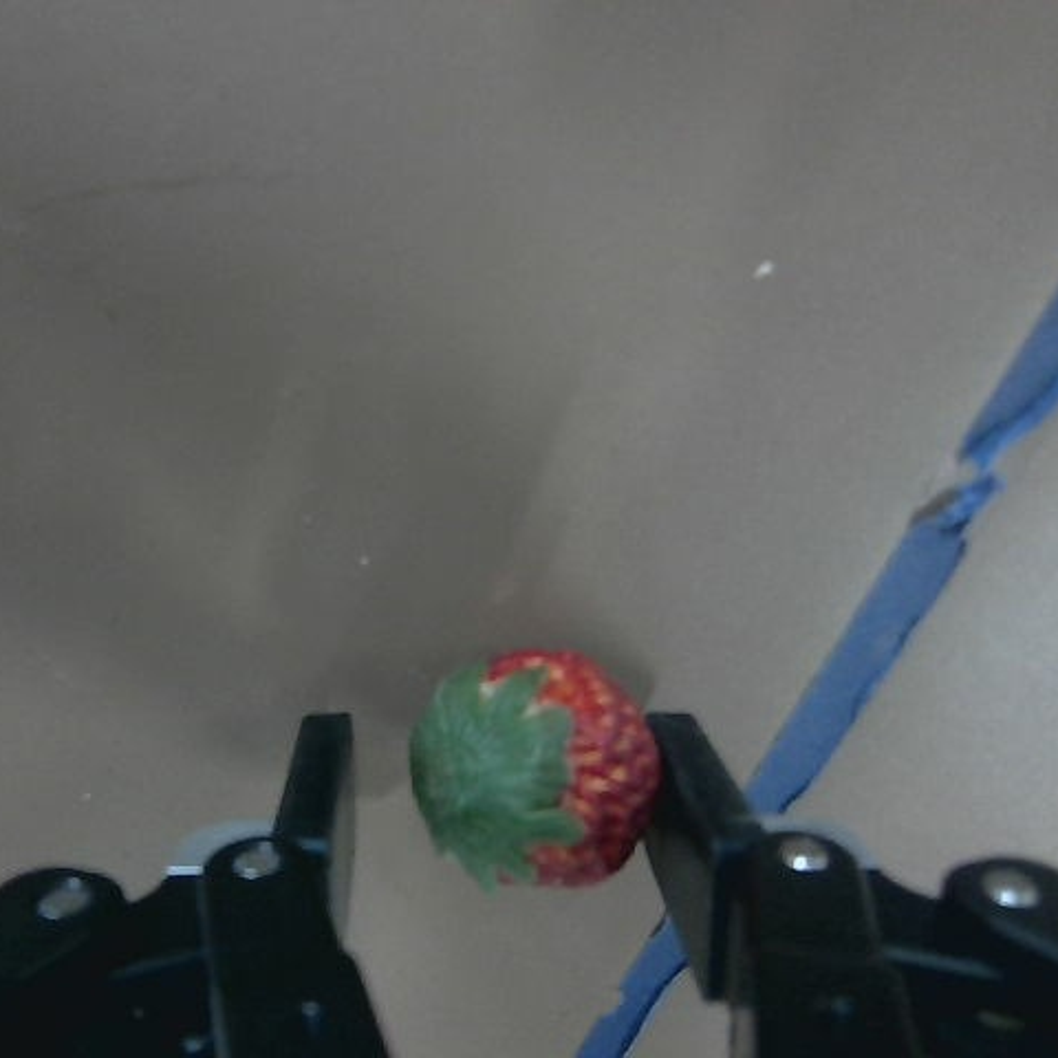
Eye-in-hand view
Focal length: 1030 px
To grasp the strawberry at (536,772), the gripper must open about 3.1 cm.
The strawberry at (536,772) appears at a camera distance of 12.5 cm.
